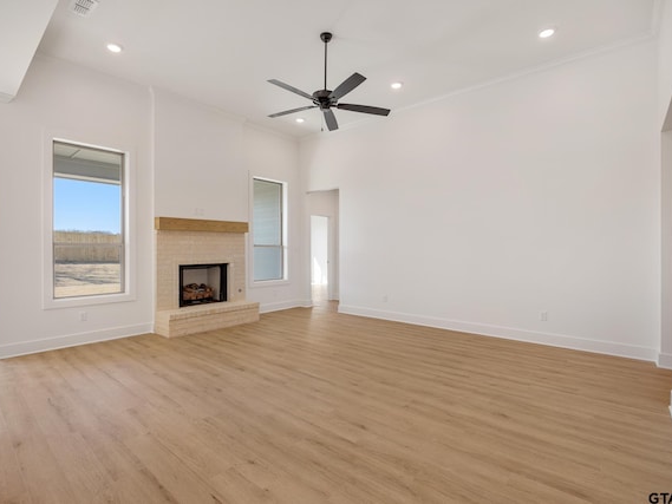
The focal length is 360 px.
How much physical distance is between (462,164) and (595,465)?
4.20 metres

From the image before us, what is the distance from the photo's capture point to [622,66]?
13.6ft

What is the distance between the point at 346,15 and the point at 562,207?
3406mm

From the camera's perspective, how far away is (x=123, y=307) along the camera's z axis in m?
5.07

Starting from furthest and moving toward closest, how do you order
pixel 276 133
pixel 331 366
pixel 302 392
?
pixel 276 133, pixel 331 366, pixel 302 392

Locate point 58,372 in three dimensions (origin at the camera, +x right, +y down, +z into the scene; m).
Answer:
(-2.82, 1.22, 3.59)

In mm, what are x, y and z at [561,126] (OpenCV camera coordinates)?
(2814, -1565, 4539)

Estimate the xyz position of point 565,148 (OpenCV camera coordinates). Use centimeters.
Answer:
(284, -129, 452)

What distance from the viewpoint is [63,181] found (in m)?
4.63

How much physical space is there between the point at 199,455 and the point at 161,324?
11.4ft

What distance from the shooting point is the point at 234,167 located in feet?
20.7

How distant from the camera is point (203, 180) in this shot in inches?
231

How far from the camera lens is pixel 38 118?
14.1 ft

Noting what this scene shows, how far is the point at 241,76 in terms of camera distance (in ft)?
16.0

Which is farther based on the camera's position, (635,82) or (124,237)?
(124,237)

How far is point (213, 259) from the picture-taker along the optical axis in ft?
19.7

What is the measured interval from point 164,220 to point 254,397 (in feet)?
11.1

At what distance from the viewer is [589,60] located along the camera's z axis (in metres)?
4.33

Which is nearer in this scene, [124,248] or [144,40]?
[144,40]

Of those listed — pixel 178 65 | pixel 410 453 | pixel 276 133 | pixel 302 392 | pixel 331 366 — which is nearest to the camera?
pixel 410 453

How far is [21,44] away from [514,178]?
5549 mm

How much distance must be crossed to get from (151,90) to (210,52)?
1.55m

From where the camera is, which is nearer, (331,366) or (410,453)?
(410,453)
